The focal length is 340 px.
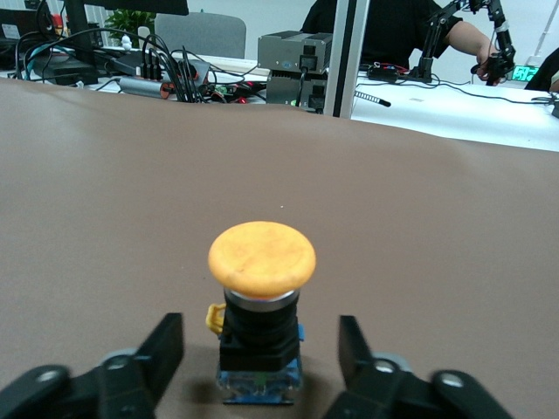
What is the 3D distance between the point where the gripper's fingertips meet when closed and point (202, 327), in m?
0.037

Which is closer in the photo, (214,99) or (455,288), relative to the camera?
(455,288)

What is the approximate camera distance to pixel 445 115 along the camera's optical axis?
0.671 metres

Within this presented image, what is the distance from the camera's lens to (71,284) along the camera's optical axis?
0.203 meters

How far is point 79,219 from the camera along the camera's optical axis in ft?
0.859

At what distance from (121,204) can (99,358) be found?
0.502 ft

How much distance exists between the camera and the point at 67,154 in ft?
1.197

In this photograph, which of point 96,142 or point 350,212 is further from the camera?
point 96,142

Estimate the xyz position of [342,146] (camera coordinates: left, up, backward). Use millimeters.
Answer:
(-78, 87, -437)

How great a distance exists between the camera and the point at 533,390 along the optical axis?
0.537ft

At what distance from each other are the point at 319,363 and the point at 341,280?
65mm

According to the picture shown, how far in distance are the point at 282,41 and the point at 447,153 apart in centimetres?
33.2

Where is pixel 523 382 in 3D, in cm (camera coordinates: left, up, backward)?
(-12.0, -8.4, -16.7)

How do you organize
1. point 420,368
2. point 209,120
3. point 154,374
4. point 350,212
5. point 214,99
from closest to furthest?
point 154,374
point 420,368
point 350,212
point 209,120
point 214,99

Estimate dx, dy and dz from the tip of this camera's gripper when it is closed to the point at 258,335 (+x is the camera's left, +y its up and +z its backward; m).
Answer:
(-0.002, 0.019, 0.045)

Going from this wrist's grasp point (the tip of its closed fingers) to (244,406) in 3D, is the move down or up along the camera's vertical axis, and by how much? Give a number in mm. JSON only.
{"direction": "down", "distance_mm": 22}

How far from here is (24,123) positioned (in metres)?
0.444

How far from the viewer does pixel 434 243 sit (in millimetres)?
266

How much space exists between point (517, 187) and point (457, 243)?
165 millimetres

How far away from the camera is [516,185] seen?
37.4 centimetres

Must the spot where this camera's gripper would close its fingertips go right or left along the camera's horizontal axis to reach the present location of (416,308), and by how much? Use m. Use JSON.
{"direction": "right", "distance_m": 0.092}

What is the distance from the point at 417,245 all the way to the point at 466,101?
0.701 metres

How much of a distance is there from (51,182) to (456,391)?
350 mm

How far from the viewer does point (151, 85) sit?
2.085 feet

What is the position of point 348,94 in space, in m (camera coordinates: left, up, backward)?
(-0.093, 0.168, -0.477)

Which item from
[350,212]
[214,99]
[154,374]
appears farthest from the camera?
[214,99]

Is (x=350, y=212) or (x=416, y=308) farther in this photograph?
(x=350, y=212)
